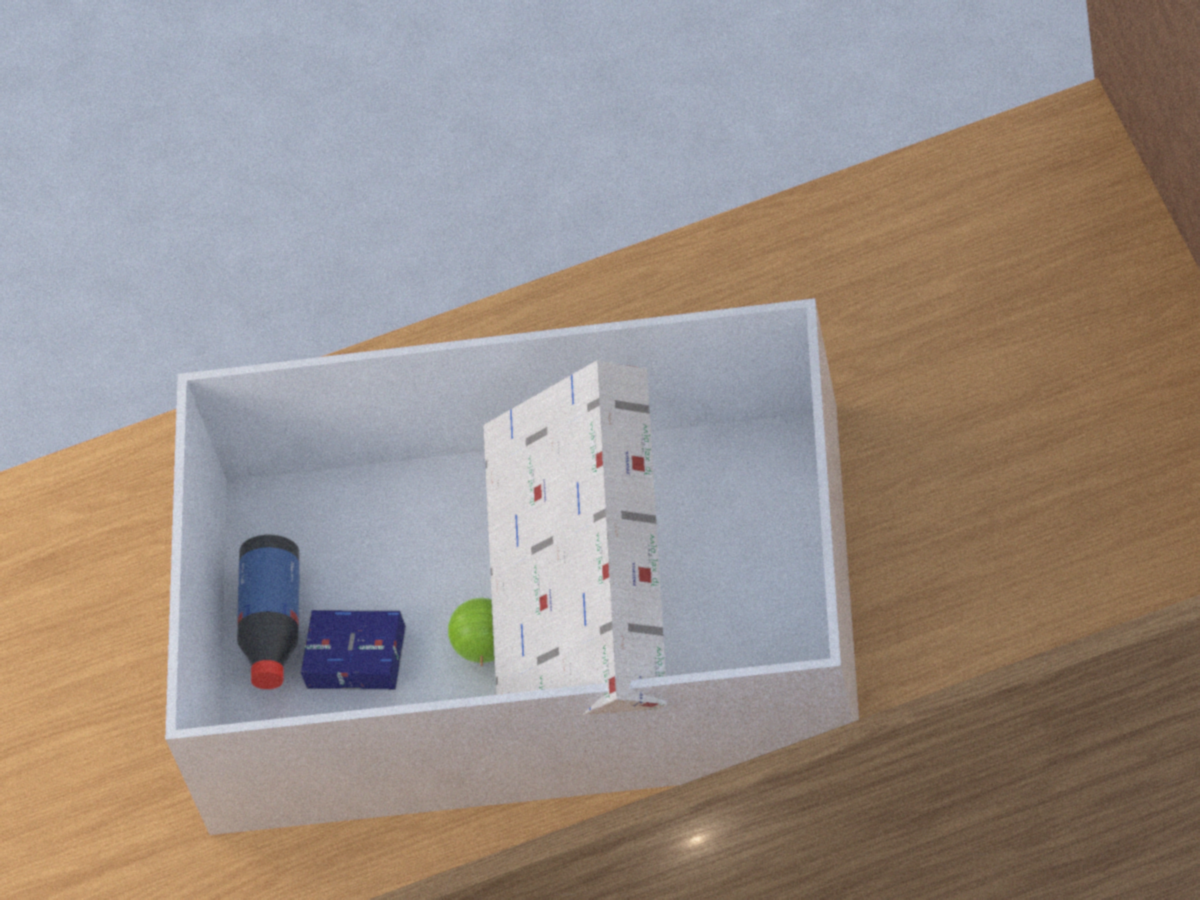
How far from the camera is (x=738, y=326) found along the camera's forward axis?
13.442ft

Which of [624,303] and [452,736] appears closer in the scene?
[452,736]

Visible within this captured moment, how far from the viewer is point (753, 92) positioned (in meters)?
5.66

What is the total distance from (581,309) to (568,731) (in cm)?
56.0

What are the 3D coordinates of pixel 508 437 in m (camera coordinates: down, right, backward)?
(-0.011, -0.084, -4.070)

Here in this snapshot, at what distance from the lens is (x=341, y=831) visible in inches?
158.80

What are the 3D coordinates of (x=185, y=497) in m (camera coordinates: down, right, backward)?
(0.044, -0.381, -4.077)

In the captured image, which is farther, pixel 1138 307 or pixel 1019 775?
pixel 1138 307

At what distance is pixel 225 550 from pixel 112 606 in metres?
0.12

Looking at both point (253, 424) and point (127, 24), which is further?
point (127, 24)

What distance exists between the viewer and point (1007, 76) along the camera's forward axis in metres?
5.61

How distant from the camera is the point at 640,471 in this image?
3.95 metres

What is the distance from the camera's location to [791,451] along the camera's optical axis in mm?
4191

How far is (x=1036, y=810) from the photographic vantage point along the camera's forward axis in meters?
3.61

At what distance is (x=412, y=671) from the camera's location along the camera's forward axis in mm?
4117

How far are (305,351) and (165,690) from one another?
143.1 centimetres

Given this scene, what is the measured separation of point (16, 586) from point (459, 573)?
434mm
